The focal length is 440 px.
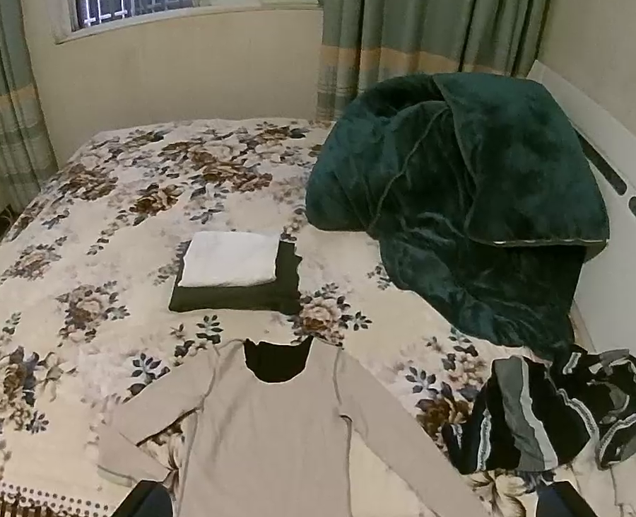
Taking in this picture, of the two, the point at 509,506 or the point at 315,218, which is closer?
the point at 509,506

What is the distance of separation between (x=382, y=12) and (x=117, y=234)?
120.9cm

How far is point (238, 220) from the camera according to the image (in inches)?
51.97

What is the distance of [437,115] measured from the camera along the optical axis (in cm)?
121.3

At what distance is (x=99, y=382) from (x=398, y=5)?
1.532 meters

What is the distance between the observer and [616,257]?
0.999 meters

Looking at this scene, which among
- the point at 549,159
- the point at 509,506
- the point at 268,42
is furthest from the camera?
the point at 268,42

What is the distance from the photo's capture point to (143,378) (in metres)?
0.872

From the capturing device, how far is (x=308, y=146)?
5.486 ft

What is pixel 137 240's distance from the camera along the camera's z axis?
1.260 metres

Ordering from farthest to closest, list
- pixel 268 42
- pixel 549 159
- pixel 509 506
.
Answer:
pixel 268 42, pixel 549 159, pixel 509 506

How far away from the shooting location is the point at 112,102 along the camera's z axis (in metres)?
1.661

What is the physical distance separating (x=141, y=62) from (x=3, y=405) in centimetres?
136.5

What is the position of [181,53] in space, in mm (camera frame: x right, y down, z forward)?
(-548, -842, 1542)

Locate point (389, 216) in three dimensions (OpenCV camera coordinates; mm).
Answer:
(197, -123, 1213)

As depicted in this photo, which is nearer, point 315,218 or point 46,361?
point 46,361

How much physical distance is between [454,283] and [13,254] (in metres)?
1.408

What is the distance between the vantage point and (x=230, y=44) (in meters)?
1.525

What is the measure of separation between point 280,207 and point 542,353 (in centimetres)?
88.4

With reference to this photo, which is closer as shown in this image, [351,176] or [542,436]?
[542,436]

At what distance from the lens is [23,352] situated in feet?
2.997

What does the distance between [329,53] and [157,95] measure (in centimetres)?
71.3

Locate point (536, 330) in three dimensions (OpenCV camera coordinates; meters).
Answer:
(0.565, 0.169, 1.014)
